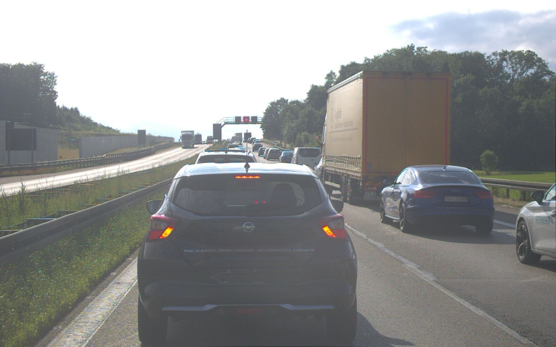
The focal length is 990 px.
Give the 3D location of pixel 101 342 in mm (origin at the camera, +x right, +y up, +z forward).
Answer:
(-1427, -1405, 8123)

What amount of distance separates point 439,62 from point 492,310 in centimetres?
1926

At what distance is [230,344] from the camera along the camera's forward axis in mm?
7800

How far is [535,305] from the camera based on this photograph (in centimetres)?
1038

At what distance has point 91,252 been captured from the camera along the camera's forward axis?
1318cm

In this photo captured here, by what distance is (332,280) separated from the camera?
7505 mm

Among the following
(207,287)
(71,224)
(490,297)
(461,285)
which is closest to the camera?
(207,287)

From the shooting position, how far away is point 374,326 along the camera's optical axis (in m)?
8.86

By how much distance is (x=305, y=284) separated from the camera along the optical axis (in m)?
7.41

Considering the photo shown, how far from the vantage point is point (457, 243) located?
1782 centimetres

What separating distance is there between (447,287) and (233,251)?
4.88 metres

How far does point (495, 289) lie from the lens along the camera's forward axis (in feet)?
37.4

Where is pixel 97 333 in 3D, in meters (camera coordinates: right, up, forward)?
(-1.54, -1.40, 8.52)

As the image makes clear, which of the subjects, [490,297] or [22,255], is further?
[490,297]

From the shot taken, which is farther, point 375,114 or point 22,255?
point 375,114

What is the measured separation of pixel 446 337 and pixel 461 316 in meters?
1.12

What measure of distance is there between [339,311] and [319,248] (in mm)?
496

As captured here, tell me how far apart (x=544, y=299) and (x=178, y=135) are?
5.11m

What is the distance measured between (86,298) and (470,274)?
206 inches

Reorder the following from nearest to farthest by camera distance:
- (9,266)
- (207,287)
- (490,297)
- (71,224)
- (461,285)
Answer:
(207,287), (9,266), (490,297), (461,285), (71,224)

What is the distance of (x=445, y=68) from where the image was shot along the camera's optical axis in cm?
2852

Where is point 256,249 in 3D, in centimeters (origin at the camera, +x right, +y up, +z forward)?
(-15, -59, 745)

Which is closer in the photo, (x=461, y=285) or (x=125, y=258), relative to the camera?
(x=461, y=285)
